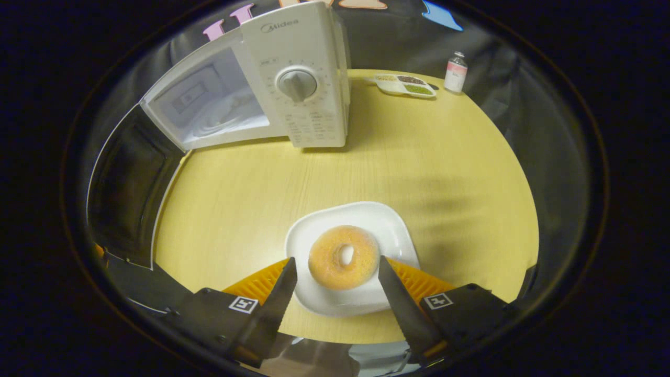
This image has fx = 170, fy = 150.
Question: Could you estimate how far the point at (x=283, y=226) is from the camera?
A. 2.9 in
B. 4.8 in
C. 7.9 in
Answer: C

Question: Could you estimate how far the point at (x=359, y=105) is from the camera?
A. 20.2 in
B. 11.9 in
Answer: B

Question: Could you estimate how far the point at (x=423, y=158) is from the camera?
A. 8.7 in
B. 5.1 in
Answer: A

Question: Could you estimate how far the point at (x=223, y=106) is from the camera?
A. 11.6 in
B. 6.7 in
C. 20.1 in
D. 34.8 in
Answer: A

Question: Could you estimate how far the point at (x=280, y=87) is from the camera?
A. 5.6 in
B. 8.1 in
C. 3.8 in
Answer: A

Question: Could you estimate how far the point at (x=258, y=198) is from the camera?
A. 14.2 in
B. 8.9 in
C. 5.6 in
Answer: B

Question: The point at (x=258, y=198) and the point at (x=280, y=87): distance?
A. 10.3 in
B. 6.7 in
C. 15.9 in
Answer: B

